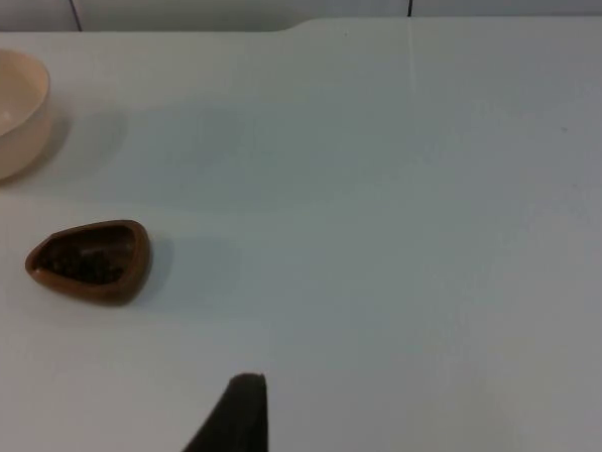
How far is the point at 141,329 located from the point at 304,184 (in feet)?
0.631

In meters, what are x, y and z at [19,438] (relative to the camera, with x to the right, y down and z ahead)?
(-0.185, 0.140, 0.400)

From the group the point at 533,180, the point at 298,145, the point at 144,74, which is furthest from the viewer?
the point at 144,74

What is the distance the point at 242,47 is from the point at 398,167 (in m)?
0.255

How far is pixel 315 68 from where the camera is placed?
669mm

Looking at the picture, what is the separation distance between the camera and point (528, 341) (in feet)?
1.423

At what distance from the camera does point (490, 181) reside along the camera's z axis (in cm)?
54.2

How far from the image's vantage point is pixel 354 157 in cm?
57.0

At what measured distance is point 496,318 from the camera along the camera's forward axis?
1.468ft

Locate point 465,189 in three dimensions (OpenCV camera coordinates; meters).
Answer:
(0.142, -0.032, 0.537)

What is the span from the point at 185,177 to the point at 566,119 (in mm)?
362

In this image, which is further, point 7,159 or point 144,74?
point 144,74

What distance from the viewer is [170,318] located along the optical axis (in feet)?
1.501

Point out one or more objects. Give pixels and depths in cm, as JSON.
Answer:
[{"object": "cup", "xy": [88, 263], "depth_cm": 48.3}]

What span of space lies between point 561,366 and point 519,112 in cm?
27.8

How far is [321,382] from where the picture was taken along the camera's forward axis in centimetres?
41.7

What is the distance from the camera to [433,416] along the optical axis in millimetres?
398

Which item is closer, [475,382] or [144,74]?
[475,382]
